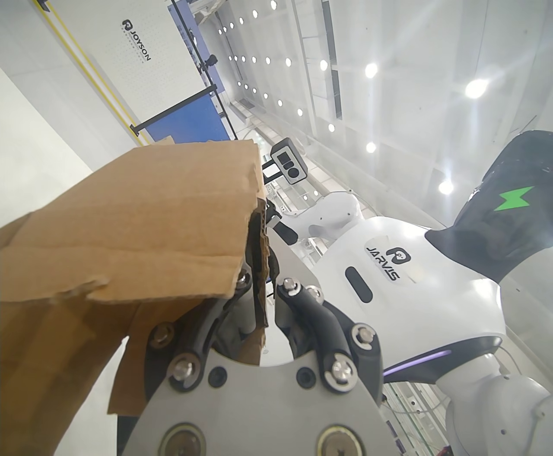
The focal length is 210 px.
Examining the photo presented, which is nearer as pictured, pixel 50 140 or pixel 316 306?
pixel 316 306

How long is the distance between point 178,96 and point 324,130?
14.071 ft

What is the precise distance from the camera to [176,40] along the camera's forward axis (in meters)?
2.053

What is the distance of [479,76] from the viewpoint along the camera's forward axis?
8.323 feet

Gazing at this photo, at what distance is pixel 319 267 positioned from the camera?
43.3 cm

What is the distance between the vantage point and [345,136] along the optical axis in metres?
5.088

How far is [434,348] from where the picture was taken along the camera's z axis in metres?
0.265

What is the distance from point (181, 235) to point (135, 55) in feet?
9.930

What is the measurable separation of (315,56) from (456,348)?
232.88 inches

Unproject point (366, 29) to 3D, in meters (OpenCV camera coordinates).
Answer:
(1.785, -3.546, 3.360)

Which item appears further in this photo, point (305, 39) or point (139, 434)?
point (305, 39)

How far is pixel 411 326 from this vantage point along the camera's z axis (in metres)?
0.280

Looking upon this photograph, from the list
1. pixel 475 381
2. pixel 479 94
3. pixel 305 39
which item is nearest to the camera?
pixel 475 381

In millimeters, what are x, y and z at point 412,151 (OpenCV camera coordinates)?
(2933, -1584, 3969)

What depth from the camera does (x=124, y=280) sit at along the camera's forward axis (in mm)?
57

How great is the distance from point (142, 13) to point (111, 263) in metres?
3.018

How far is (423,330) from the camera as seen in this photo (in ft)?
0.892
